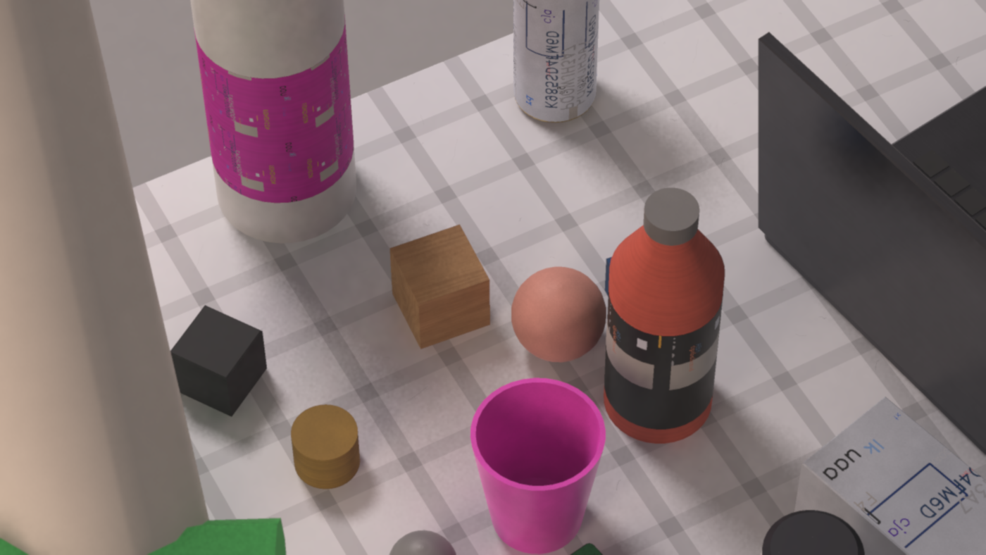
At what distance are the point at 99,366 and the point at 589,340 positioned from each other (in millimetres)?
701

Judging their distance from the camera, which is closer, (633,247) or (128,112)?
(633,247)

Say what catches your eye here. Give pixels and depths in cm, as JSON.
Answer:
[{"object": "ball", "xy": [558, 314], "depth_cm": 162.8}, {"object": "bottle", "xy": [663, 322], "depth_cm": 153.8}]

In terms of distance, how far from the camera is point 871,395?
165.4 cm

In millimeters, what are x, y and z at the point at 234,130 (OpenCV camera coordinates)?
(-153, -87, 1648)

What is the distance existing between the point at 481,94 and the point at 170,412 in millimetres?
837

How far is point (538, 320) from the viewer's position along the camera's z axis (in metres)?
1.631

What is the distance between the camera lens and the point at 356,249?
1722 millimetres

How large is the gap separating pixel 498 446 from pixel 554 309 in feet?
0.315

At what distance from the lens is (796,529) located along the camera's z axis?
1442 mm

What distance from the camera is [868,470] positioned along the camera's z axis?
154.3cm

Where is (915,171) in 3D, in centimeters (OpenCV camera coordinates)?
(22.8, -5.7, 150.5)

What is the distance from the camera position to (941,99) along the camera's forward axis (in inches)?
70.58

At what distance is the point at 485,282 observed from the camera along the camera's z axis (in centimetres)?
165.1

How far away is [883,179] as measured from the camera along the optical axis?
5.024 feet

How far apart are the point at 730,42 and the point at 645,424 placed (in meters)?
0.320

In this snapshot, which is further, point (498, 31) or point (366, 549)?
point (498, 31)
